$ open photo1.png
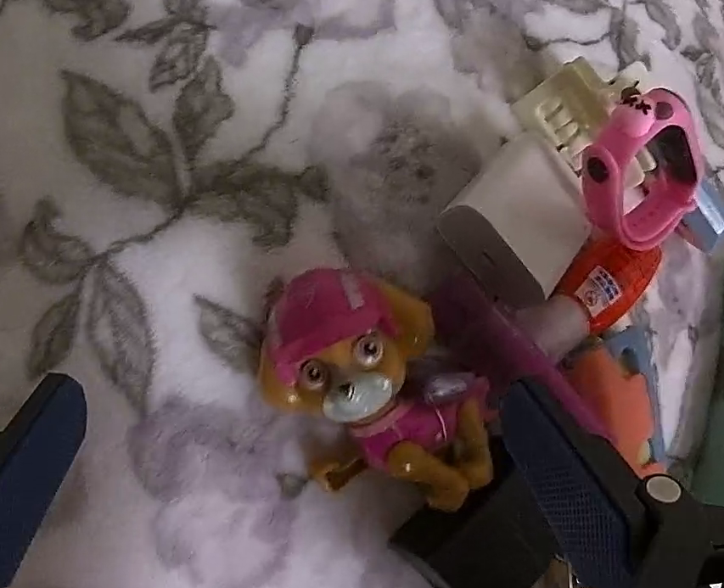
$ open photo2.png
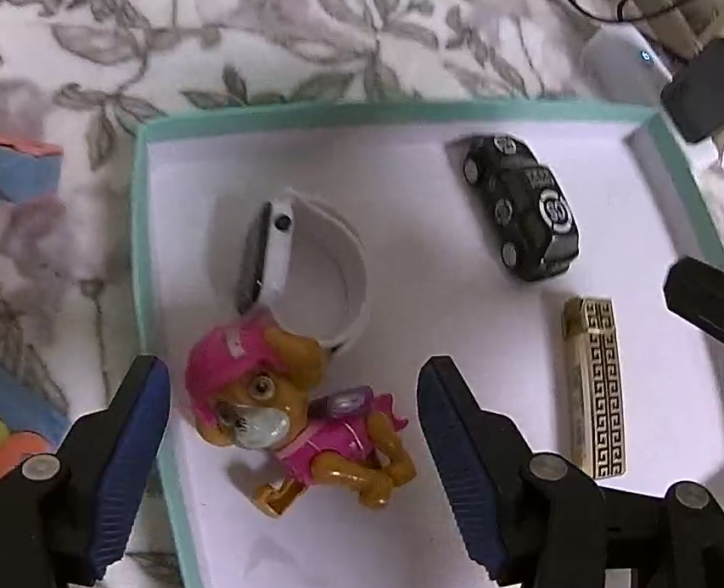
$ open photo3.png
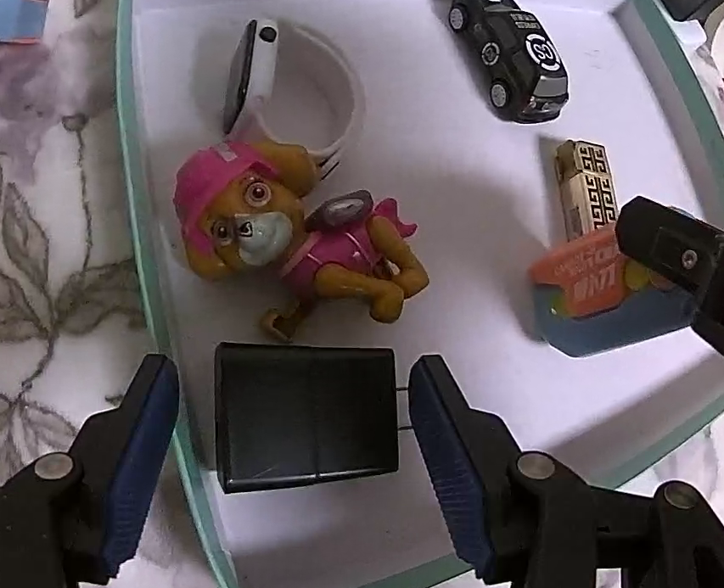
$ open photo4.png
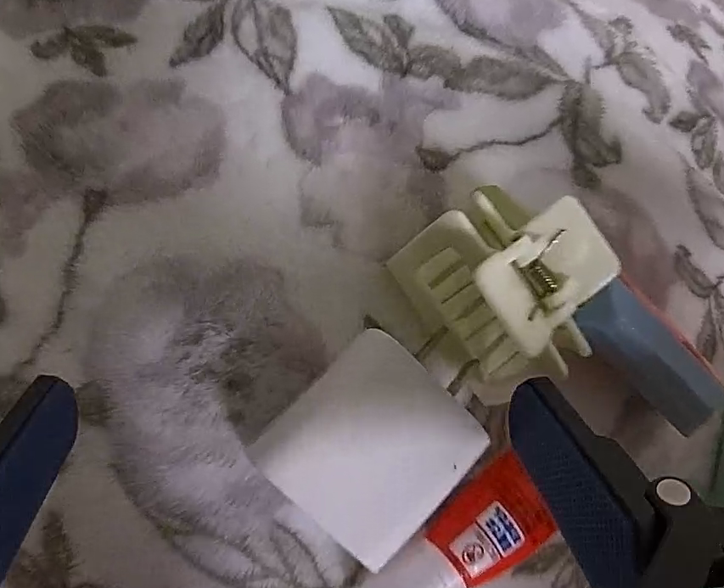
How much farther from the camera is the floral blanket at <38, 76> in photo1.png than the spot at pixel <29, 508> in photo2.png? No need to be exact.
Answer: 7 cm.
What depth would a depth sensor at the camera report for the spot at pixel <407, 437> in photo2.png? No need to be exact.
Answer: Roughly 19 cm.
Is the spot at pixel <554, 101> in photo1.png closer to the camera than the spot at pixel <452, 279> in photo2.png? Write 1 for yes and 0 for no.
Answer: 1
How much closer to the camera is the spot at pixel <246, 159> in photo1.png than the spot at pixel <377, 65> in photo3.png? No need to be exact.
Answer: 5 cm.
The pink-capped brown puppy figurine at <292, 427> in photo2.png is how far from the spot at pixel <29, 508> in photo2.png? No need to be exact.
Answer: Roughly 10 cm.
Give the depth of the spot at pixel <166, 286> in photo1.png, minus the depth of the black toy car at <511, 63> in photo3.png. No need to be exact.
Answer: -6 cm.
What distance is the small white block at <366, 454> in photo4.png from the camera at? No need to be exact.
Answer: Roughly 11 cm.
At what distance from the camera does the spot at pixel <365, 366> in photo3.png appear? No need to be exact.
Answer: Roughly 15 cm.
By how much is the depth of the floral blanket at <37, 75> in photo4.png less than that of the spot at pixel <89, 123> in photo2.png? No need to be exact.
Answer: 6 cm.
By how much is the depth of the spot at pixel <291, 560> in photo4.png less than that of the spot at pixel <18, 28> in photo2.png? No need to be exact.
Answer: 7 cm.
